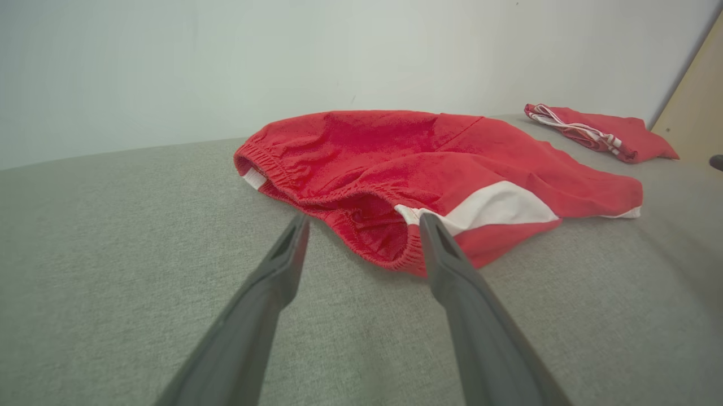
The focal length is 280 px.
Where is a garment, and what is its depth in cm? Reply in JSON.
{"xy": [429, 163], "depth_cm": 22.0}
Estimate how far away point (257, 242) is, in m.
0.211
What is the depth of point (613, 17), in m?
0.696
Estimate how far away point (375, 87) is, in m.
0.585
